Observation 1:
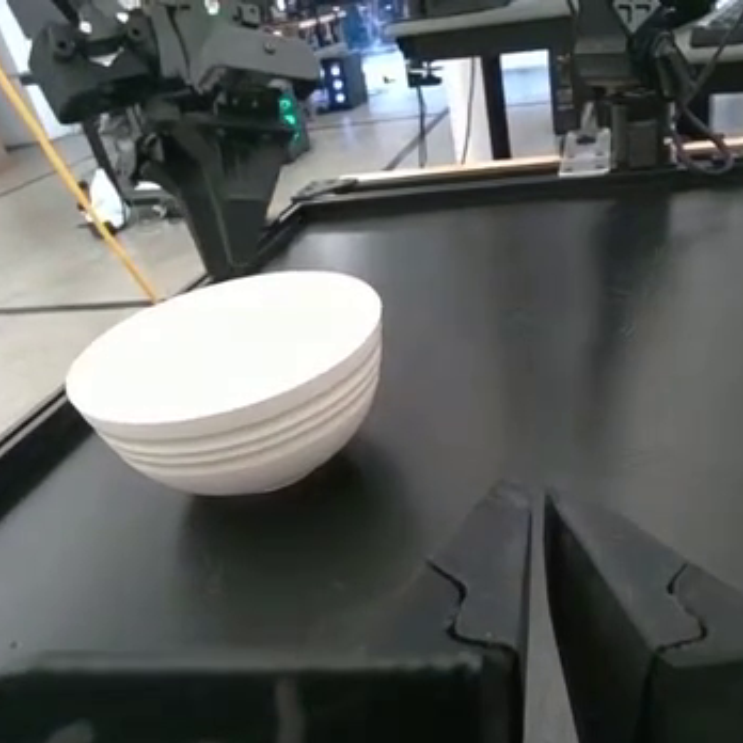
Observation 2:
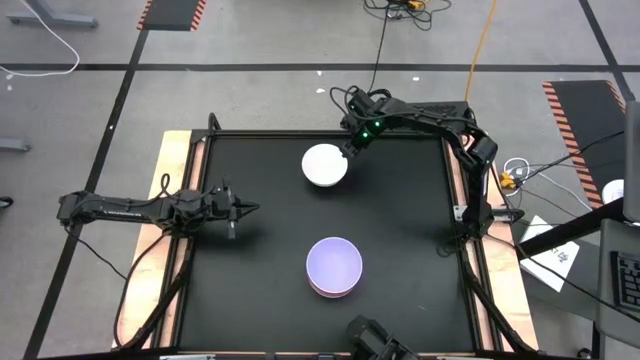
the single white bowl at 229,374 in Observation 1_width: 14.4 cm
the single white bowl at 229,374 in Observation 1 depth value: 39.9 cm
